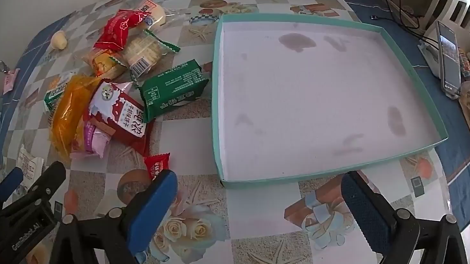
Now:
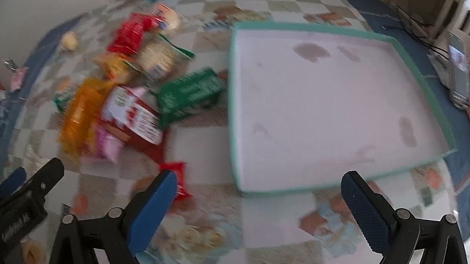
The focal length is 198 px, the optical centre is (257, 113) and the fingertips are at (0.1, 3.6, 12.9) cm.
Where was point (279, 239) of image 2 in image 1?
[264, 230]
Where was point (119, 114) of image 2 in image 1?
[105, 109]
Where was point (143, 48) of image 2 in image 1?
[129, 44]
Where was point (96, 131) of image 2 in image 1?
[84, 127]
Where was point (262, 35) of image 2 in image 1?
[248, 27]
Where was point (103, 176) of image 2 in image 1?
[92, 171]
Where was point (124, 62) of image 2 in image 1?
[111, 58]
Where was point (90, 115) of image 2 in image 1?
[79, 112]
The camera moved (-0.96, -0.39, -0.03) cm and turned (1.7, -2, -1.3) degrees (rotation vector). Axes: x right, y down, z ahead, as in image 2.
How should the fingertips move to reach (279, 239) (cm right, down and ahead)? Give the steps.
In image 1: (264, 230)
Lens distortion: too large to triangulate
Depth by eye ≈ 14.4 cm
Right of the camera ≈ 1.9 cm
Down from the camera ≈ 10.8 cm
From the fingertips = (right, down, depth) − fingertips = (1.9, 10.8, 14.4) − (0.1, 3.6, 12.9) = (1.8, 7.2, 1.5) cm
Between the fingers? no
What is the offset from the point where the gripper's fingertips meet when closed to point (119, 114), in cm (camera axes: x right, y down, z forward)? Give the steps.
In image 1: (105, 109)
Lens distortion: too large to triangulate
Depth by eye ≈ 14.8 cm
Right of the camera ≈ -12.6 cm
Down from the camera ≈ 0.1 cm
From the fingertips = (right, down, depth) − fingertips = (-12.6, 0.1, 14.8) − (0.1, 3.6, 12.9) = (-12.7, -3.5, 1.9) cm
Between the fingers? no
